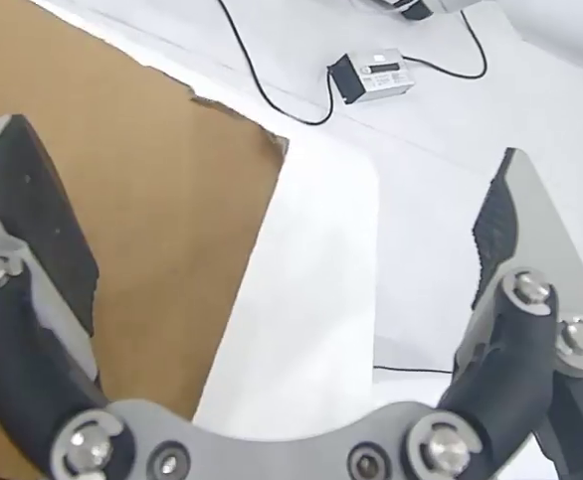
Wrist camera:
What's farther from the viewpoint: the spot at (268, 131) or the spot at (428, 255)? The spot at (428, 255)
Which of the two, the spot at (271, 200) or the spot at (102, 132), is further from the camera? The spot at (271, 200)
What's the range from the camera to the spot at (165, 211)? 338 millimetres
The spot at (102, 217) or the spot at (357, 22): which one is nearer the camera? The spot at (102, 217)
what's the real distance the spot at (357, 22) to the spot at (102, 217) 1421 millimetres
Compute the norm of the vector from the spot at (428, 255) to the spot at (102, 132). 1192 millimetres
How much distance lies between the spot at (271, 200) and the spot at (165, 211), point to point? 92 millimetres
